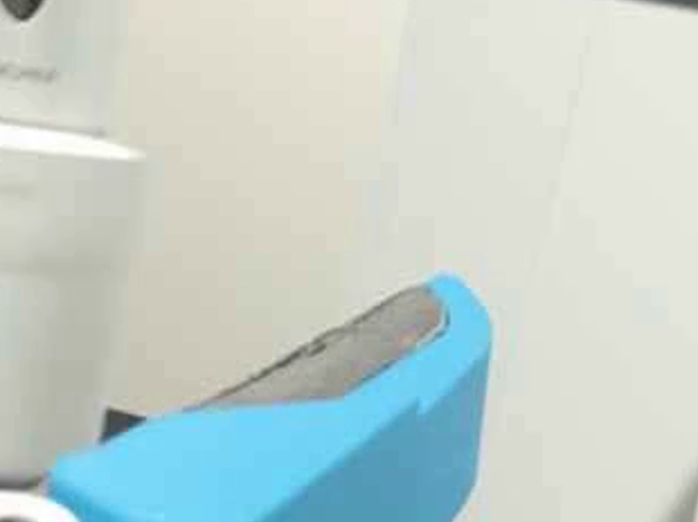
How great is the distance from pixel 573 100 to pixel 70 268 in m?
0.212

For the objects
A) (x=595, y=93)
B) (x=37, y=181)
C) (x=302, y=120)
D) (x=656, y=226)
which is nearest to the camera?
(x=37, y=181)

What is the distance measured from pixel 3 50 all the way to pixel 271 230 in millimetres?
754

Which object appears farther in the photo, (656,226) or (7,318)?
(656,226)

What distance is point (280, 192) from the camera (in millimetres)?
906

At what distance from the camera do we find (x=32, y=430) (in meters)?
0.160

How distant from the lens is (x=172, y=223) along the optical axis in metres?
0.926

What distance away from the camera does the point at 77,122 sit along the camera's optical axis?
159 mm

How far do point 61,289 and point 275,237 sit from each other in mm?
754

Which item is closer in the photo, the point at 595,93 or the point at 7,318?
the point at 7,318

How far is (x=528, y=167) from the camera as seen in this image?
0.346 meters

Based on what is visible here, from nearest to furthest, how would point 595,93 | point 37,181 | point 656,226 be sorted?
point 37,181
point 656,226
point 595,93

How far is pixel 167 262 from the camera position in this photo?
93.3 cm

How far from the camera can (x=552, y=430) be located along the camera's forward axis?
1.042ft

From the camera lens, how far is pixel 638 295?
11.24 inches

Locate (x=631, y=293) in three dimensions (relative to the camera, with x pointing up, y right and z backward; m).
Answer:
(-0.009, 0.081, -0.289)

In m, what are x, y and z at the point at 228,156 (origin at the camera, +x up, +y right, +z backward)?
(0.098, -0.113, -0.908)

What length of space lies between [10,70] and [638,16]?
0.663 ft

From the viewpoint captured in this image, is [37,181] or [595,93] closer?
[37,181]

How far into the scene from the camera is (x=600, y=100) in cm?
31.0

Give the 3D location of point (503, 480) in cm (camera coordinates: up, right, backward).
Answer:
(-7.3, 5.1, -33.9)

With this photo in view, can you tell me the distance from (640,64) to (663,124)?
2.3 centimetres
